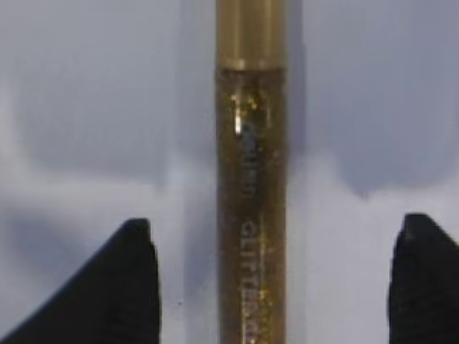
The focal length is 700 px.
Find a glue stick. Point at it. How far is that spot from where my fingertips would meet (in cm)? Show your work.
Where the fingertips would meet: at (270, 235), depth ≈ 12.1 cm
Glue stick: at (249, 174), depth ≈ 13.6 cm
Forward = object depth - fingertip depth = 13.6 - 12.1 = 1.5 cm
Right of the fingertips ≈ -0.4 cm
Down from the fingertips ≈ -0.9 cm
Straight-line distance = √(forward² + right² + down²) = √(1.5² + (-0.4)² + (-0.9)²) = 1.8 cm
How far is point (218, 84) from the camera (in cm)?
13.5
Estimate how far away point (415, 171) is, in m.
0.145
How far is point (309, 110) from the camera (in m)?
0.144
